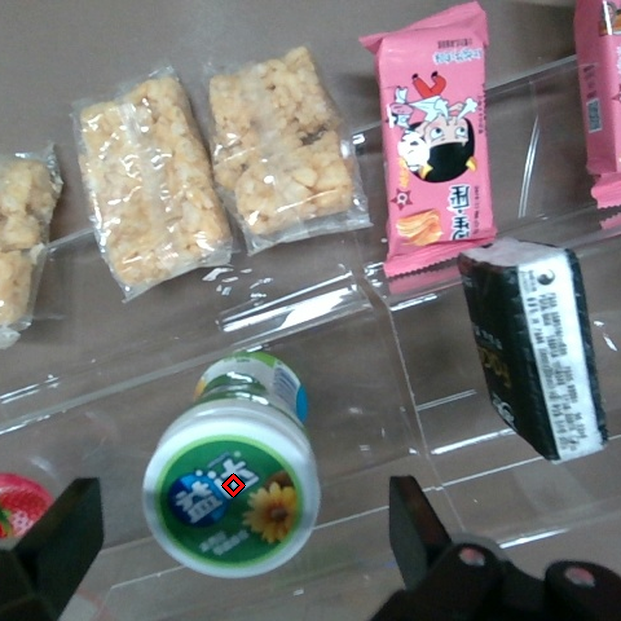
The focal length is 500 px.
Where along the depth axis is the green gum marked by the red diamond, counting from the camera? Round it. 15 cm
